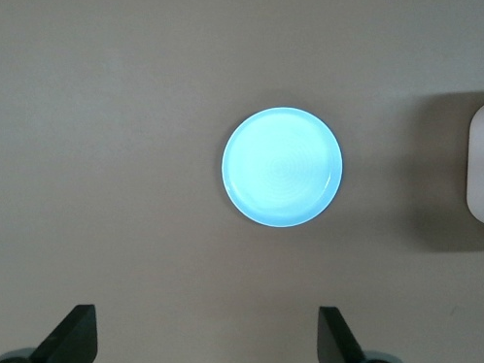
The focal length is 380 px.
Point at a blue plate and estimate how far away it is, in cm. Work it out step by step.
Location: (282, 156)
Opposite edges: (222, 167), (341, 167)
Span in the image = 341 − 222 = 119 px
Physical span ≈ 18.6 cm
Depth = focal length × physical span / span in the image = 380 × 18.6 / 119 = 59.4 cm
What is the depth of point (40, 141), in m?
0.596
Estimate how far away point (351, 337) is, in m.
0.124
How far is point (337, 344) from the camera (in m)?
0.122
